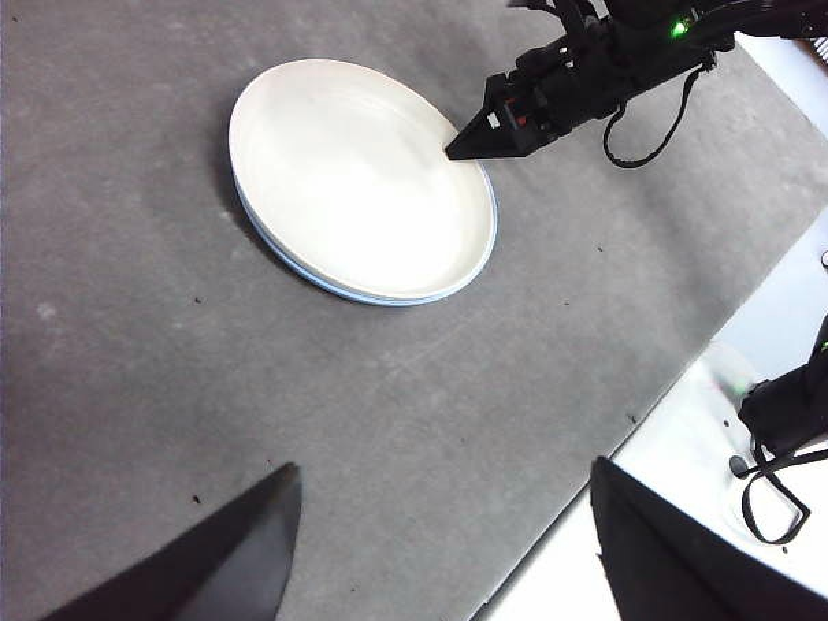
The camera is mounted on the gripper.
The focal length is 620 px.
The gap from the gripper tips to the stacked plates near (359,179) is around 392mm.
